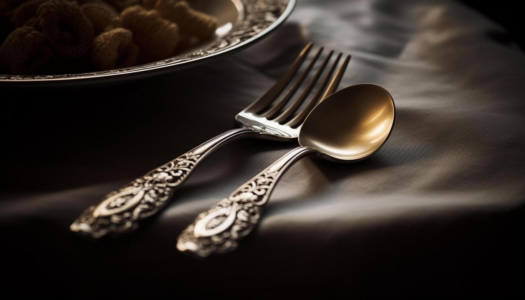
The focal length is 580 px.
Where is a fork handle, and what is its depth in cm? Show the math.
Position in the image: (148, 192)
Edge pixels: (77, 233), (249, 129)
Span in the image = √((249 − 77)² + (233 − 129)²) = 201 px
Physical span ≈ 8.1 cm
Depth = focal length × physical span / span in the image = 580 × 8.1 / 201 = 23.4 cm
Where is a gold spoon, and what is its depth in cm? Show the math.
Position in the image: (317, 138)
Edge pixels: (181, 250), (388, 93)
Span in the image = √((388 − 181)² + (250 − 93)²) = 260 px
Physical span ≈ 12.5 cm
Depth = focal length × physical span / span in the image = 580 × 12.5 / 260 = 27.9 cm
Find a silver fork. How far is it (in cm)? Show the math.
Position in the image: (183, 166)
Edge pixels: (82, 234), (349, 59)
Span in the image = √((349 − 82)² + (234 − 59)²) = 319 px
Physical span ≈ 13.8 cm
Depth = focal length × physical span / span in the image = 580 × 13.8 / 319 = 25.1 cm
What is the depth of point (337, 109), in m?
0.299
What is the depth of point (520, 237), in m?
0.233
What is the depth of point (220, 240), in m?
0.219
